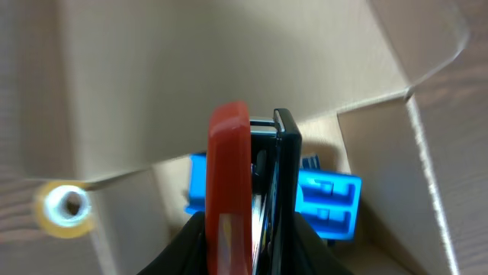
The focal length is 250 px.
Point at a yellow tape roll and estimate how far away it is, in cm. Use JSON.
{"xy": [65, 226], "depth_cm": 22.3}
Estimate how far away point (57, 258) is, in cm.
22.5
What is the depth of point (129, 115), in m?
0.225
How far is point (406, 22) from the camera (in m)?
0.238
